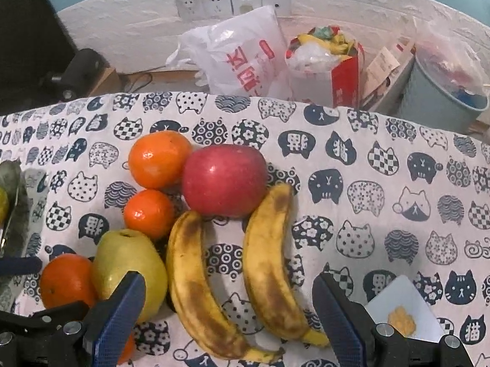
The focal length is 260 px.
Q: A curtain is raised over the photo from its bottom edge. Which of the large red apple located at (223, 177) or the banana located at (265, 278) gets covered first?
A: the banana
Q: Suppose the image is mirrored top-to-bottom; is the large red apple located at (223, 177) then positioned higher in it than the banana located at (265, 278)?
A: no
